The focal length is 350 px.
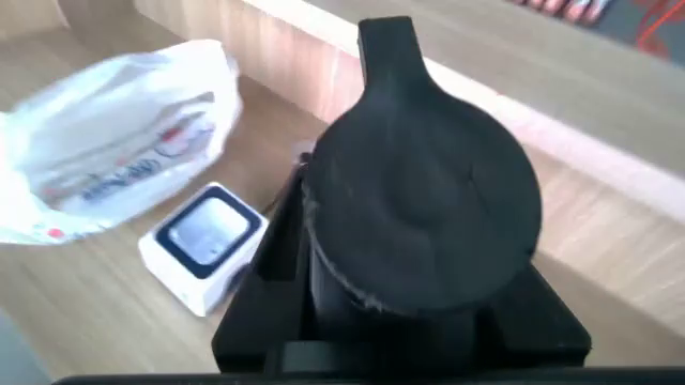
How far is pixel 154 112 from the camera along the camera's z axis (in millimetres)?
532

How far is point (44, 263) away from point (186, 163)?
7.71 inches

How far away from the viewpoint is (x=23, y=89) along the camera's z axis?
519 mm

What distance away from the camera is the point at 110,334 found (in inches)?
13.33

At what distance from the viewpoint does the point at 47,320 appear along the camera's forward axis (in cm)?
33.4

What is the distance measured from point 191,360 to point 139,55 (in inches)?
17.16

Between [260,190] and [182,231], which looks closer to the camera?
[182,231]

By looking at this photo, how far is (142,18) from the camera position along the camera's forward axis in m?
0.72

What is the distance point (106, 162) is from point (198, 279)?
0.864 feet

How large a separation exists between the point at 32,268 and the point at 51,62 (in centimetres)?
39.4

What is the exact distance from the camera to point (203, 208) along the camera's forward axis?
15.64 inches

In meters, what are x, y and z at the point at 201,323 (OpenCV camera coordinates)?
(-0.146, 0.141, 0.365)

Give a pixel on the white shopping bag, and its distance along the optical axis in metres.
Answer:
[107,139], 0.494 metres

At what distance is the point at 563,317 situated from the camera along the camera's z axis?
0.231 feet

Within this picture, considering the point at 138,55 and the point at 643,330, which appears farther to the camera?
the point at 138,55

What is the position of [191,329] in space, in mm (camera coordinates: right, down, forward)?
(-155, 145, 358)

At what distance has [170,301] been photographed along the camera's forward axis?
372 mm

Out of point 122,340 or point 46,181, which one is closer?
point 122,340

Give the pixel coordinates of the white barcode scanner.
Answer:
[203, 241]
